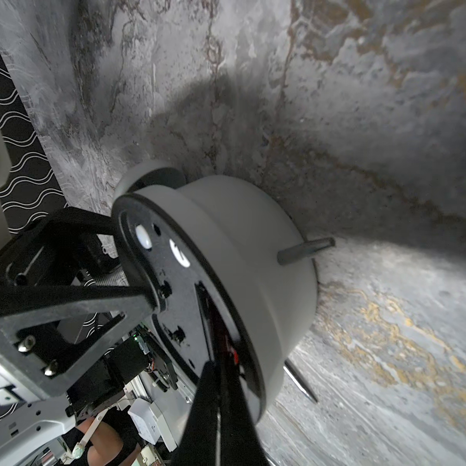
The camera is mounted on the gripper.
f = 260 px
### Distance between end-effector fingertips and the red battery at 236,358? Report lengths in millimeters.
12

